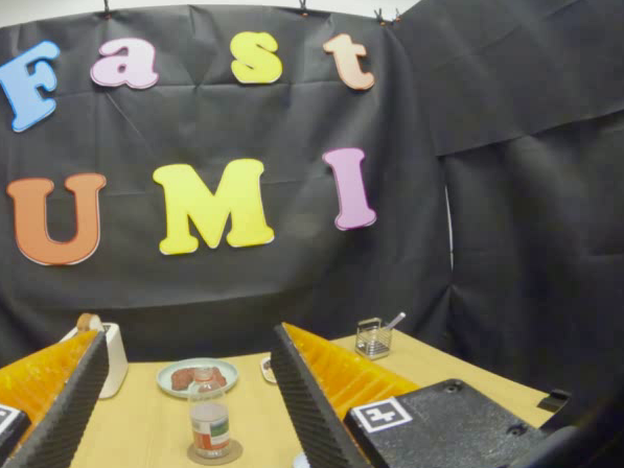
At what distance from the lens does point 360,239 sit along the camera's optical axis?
2.825ft

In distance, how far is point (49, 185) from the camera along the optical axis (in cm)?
58.3

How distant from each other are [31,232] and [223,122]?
533mm

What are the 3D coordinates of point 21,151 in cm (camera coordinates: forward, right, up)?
(55.6, -65.4, 21.3)

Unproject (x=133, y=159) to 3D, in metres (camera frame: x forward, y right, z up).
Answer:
(0.655, -0.383, 0.188)

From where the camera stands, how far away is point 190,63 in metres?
0.682

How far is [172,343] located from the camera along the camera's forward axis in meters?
0.708

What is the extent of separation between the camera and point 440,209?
37.12 inches

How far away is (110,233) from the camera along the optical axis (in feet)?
2.101

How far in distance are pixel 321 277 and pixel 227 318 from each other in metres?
0.247

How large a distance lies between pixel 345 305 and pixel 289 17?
2.881ft

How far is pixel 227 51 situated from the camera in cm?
70.8

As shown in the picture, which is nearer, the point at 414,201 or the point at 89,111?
the point at 89,111

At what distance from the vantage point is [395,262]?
90.4cm

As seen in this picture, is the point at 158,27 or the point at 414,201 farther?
the point at 414,201

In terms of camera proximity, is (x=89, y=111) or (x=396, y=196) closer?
(x=89, y=111)

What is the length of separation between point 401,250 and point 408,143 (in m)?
0.319

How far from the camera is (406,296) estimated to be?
3.049ft

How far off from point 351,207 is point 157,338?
22.70 inches

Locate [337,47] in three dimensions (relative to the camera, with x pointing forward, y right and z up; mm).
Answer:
(812, 112, 565)

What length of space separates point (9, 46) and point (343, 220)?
1036 mm
